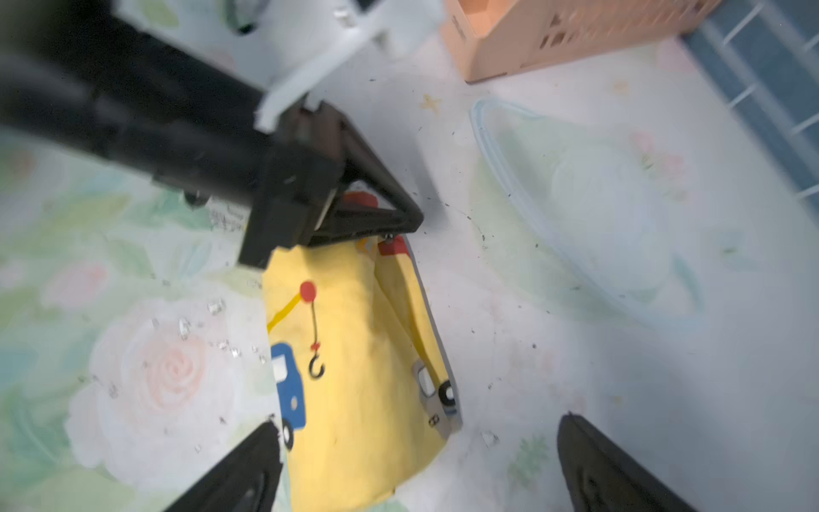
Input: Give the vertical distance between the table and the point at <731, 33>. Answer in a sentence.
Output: Its height is 1.5 inches.
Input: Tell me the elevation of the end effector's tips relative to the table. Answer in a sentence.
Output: I'd estimate 5.1 inches.
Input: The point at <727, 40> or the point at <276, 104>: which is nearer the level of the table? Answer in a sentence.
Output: It's the point at <727, 40>.
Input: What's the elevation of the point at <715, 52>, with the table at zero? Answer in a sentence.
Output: It's 0.7 inches up.
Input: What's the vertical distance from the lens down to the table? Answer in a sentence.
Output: The camera is at 9.3 inches.
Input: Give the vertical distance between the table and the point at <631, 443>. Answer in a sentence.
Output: It's 0.0 inches up.
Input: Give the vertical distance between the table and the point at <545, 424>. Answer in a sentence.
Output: Its height is 0.0 inches.
